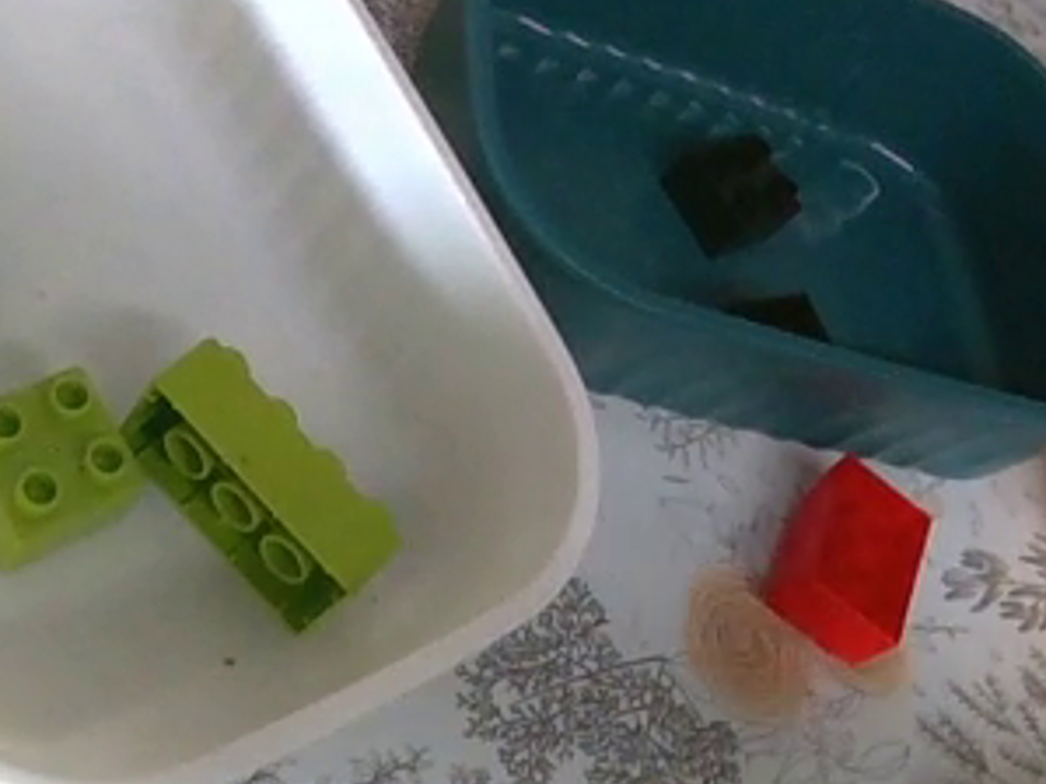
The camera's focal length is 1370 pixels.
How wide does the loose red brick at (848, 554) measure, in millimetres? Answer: 37
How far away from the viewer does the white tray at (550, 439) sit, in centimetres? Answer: 30.4
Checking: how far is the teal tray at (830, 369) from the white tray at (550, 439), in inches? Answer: 3.5
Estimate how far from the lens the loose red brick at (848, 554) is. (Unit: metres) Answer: 0.375
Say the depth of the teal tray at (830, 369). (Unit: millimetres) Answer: 350
